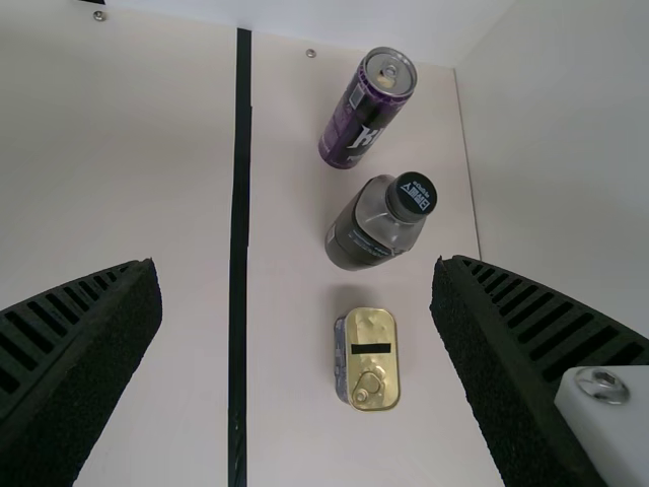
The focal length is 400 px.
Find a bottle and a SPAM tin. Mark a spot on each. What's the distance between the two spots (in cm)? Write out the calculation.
Bottle: pixel (366, 228), depth ≈ 35.5 cm
SPAM tin: pixel (366, 360), depth ≈ 39.8 cm
Difference in the image plane ≈ 13.0 cm
Depth difference = 39.8 − 35.5 = 4.3 cm
Total distance = √(difference in the image plane² + depth difference²) = √(13.0² + 4.3²) = 13.7 cm
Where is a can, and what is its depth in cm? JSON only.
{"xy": [366, 109], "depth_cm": 38.3}
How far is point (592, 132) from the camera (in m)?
0.382
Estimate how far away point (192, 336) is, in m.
0.400
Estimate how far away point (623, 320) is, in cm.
34.8
